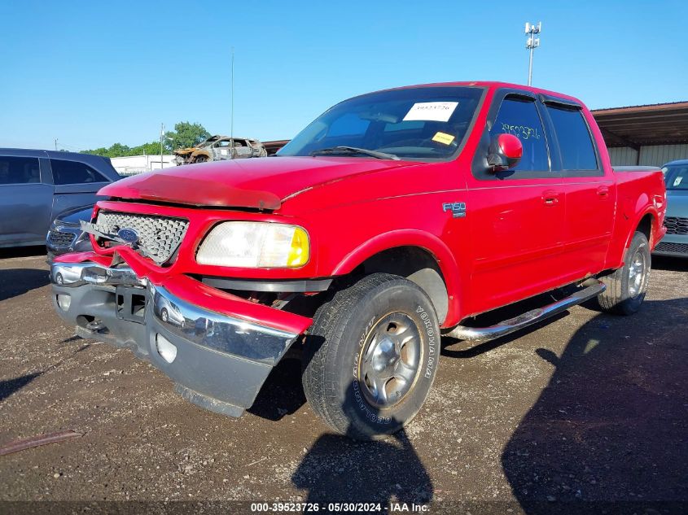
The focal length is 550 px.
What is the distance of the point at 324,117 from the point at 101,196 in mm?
1759

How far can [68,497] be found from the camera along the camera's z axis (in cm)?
223

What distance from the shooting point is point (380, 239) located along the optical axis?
2512 mm

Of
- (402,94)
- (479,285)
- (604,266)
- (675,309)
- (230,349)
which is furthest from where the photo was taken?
(675,309)

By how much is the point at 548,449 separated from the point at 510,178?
5.18ft

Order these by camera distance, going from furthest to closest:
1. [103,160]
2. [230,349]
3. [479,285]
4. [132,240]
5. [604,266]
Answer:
[103,160] > [604,266] > [479,285] > [132,240] > [230,349]

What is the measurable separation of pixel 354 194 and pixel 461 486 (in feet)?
4.38

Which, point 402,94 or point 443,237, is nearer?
point 443,237

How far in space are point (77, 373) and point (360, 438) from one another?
207 cm

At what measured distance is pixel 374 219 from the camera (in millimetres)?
2504

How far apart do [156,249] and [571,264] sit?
9.74 feet

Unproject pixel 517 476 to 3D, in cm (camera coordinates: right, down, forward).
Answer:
(75, 95, 239)

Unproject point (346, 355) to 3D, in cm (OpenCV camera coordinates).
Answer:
(1, 42, 239)

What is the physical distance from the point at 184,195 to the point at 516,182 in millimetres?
2019

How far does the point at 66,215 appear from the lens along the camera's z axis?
598 centimetres

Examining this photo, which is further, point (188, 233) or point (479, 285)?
point (479, 285)

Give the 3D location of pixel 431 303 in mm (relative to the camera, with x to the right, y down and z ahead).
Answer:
(454, 240, 2842)

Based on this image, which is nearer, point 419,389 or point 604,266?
point 419,389

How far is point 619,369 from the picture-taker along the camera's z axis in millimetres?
3723

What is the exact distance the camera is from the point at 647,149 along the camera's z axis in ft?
79.7

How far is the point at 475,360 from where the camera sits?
389cm

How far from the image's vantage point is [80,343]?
418 centimetres

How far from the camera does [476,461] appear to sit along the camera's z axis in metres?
2.52
